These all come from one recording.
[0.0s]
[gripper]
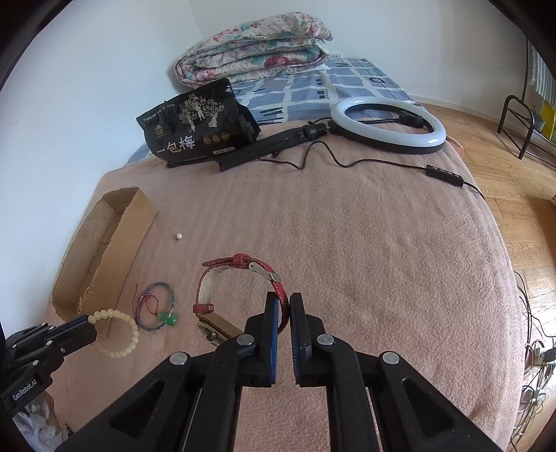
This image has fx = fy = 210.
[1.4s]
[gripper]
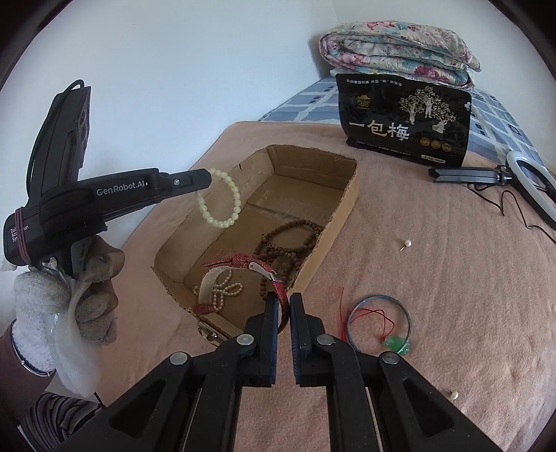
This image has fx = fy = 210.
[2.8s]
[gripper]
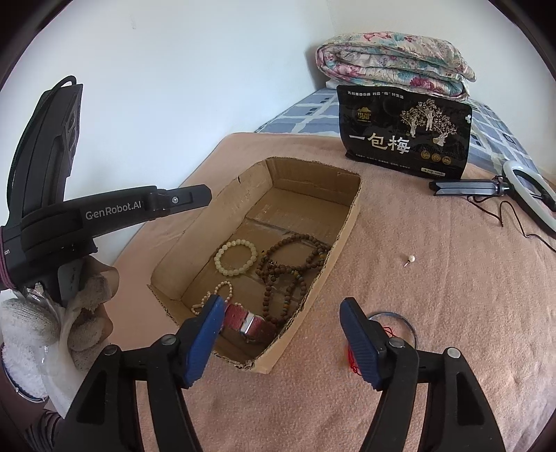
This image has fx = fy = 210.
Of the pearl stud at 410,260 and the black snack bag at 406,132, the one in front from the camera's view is the pearl stud.
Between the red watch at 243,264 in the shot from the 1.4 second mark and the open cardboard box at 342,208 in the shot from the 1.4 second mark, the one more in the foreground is the red watch.
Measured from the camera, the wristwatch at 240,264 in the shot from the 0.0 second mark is 12 cm away.
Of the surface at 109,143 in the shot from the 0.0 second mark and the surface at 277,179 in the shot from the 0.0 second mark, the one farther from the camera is the surface at 109,143 in the shot from the 0.0 second mark.
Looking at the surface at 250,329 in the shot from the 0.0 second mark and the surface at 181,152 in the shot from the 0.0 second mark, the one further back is the surface at 181,152 in the shot from the 0.0 second mark.
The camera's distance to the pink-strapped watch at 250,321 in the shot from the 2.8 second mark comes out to 17 cm.
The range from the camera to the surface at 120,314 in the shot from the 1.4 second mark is 29 cm.
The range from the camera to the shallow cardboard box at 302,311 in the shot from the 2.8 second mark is 17 cm.
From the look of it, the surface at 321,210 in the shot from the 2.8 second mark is 31 cm from the camera.
